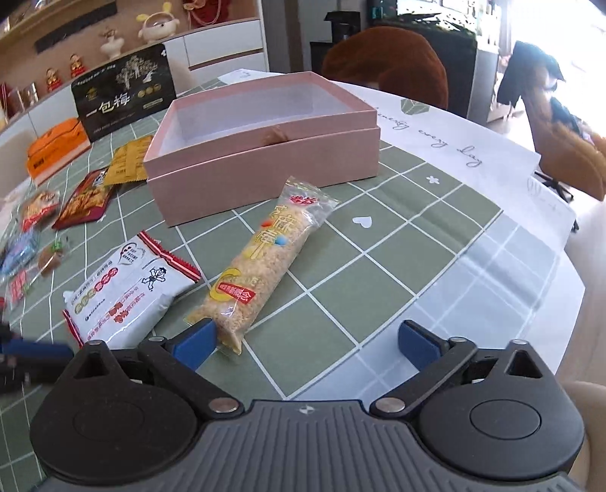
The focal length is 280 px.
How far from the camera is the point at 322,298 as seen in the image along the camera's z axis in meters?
0.176

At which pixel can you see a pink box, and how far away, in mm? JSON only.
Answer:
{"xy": [265, 167], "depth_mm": 221}

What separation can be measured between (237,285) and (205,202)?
0.103 metres

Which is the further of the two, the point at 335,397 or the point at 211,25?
the point at 211,25

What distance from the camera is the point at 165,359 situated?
0.076m

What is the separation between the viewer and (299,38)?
2.531m

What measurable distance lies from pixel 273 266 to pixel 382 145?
0.730 feet

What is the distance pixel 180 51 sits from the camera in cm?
101.5

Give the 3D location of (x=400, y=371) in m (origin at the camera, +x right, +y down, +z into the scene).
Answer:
(0.052, 0.064, 0.140)

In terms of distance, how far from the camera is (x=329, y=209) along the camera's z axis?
0.673 feet

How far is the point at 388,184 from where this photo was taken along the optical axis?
25.1cm

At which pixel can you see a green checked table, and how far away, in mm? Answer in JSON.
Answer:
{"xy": [398, 235], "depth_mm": 208}

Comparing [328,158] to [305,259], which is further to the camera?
[328,158]

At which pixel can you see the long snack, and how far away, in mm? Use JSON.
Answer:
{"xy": [258, 265], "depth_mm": 169}

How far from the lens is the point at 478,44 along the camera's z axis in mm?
1168

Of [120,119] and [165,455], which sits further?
[120,119]

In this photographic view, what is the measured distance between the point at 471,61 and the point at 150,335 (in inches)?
82.57

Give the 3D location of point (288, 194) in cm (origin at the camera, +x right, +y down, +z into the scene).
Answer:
(-1.3, -4.5, 20.7)

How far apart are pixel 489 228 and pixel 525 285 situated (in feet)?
0.205

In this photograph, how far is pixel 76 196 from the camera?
285mm
